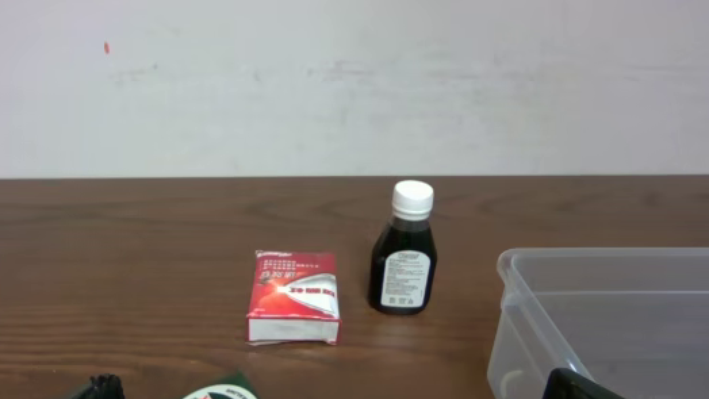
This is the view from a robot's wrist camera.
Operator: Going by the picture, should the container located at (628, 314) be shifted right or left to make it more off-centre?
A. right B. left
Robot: A
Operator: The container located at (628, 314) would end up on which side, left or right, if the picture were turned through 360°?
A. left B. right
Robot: B
